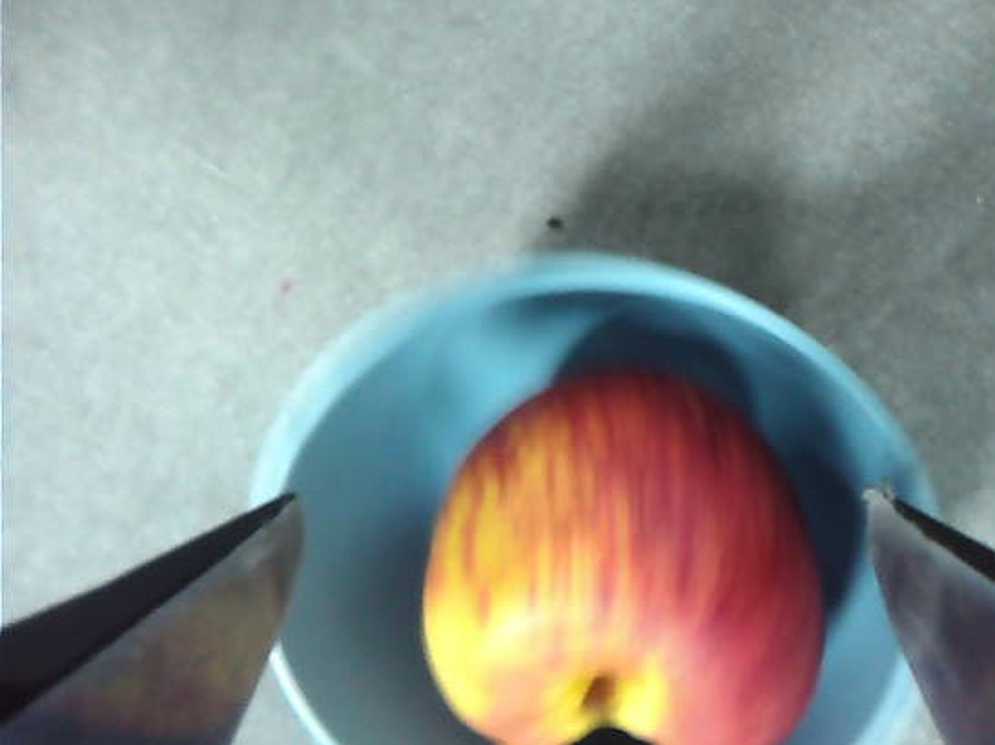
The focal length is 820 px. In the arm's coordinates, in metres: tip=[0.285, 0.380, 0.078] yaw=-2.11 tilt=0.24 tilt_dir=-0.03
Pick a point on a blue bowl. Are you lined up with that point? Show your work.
Blue bowl: at (370, 439)
Going straight down, the gripper lands at: (597, 514)
Error right in the image ≈ -0.050 m
Error up in the image ≈ 0.002 m
Image right, in the arm's axes = (cos(yaw), sin(yaw)) = (cos(-2.11), sin(-2.11)) = (-0.513, -0.858)
Image up, in the arm's axes = (-sin(yaw), cos(yaw)) = (0.858, -0.513)
Move = error right * image right + error up * image up = -0.050 * (-0.513, -0.858) + 0.002 * (0.858, -0.513) = (0.027, 0.042) m
New position = tip + move = (0.285, 0.380) + (0.027, 0.042) = (0.312, 0.422) m
Distance to move = sqrt(0.027^2 + 0.042^2) = 0.050 m
Lined up (within 0.02 m)? 0.050 >= 0.02, so no
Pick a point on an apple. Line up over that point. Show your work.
Apple: at (622, 576)
Going straight down, the gripper lands at: (597, 514)
Error right in the image ≈ 0.004 m
Error up in the image ≈ -0.009 m
Image right, in the arm's axes = (cos(yaw), sin(yaw)) = (cos(-2.11), sin(-2.11)) = (-0.513, -0.858)
Image up, in the arm's axes = (-sin(yaw), cos(yaw)) = (0.858, -0.513)
Move = error right * image right + error up * image up = 0.004 * (-0.513, -0.858) + (-0.009) * (0.858, -0.513) = (-0.010, 0.001) m
New position = tip + move = (0.285, 0.380) + (-0.010, 0.001) = (0.275, 0.381) m
Distance to move = sqrt((-0.010)^2 + 0.001^2) = 0.010 m
Lined up before the move (within 0.02 m)? 0.010 < 0.02, so yes
